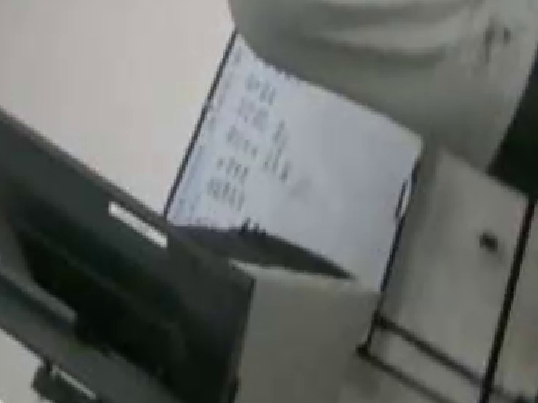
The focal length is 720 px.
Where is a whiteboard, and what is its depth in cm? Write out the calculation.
Location: (290, 160)
Opposite edges: (198, 126), (404, 202)
Apparent size = sqrt((404 - 198)^2 + (202 - 126)^2) = 220 px
Real size ≈ 96.7 cm
Distance = focal length * real size / apparent size = 720 * 96.7 / 220 = 316.5 cm
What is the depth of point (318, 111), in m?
3.283
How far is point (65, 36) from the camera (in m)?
3.467
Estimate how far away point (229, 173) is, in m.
3.221
